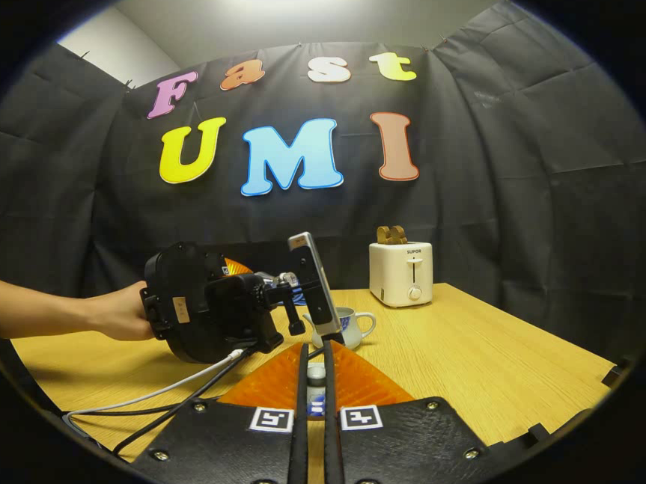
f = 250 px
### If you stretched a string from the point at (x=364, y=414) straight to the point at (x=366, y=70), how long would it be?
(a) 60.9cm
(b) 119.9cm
b

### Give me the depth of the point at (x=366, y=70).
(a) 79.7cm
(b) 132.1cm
a

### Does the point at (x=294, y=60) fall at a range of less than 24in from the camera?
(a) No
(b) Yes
a

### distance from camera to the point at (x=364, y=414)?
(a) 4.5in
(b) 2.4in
b

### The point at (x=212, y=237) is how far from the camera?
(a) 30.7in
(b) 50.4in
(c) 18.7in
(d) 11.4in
a

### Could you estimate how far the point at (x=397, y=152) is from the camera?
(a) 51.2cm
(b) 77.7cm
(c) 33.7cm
b

